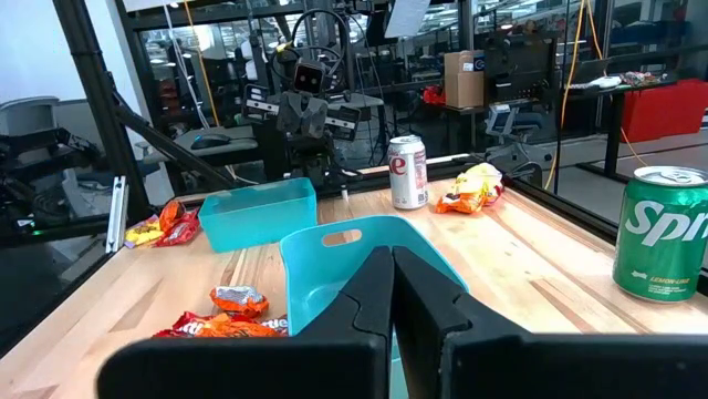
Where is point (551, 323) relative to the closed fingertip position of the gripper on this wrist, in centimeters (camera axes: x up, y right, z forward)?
(-9.9, 17.2, 23.1)

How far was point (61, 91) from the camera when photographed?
114.95 inches

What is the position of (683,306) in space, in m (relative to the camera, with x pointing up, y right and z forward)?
(-0.102, 0.307, 0.339)

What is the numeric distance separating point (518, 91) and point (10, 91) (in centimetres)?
379.1

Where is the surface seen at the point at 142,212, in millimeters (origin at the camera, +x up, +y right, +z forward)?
(-25, -438, 713)

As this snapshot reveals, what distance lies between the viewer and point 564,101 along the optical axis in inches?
97.93

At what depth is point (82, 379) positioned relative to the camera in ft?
1.115

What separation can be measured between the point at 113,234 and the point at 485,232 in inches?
25.16

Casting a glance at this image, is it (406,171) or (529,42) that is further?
(529,42)

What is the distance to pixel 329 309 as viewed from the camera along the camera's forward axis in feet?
0.220

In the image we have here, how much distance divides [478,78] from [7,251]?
7.945ft

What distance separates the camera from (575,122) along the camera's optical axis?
3.937 meters

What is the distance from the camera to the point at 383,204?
69.2 centimetres

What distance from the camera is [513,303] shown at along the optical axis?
375 millimetres

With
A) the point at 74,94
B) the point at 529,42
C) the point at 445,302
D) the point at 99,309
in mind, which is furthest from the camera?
the point at 74,94

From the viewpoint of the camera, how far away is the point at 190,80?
10.729ft

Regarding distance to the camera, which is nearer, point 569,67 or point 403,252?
point 403,252

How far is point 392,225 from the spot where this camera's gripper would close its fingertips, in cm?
32.3

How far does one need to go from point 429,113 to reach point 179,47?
7.895ft

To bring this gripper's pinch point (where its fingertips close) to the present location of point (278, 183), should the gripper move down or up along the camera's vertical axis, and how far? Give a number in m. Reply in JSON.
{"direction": "up", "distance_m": 0.049}

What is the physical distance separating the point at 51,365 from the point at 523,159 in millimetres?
791

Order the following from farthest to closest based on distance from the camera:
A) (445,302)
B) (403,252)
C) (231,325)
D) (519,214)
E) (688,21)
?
(688,21) → (519,214) → (231,325) → (403,252) → (445,302)

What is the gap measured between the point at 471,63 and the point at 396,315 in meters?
2.588

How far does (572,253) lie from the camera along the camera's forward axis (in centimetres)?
44.9

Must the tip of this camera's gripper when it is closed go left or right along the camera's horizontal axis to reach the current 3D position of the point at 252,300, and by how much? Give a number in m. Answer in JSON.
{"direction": "left", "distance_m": 0.131}

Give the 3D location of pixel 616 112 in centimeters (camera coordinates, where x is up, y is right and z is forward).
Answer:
(72.6, 213.8, 296.8)

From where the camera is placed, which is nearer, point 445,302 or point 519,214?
point 445,302
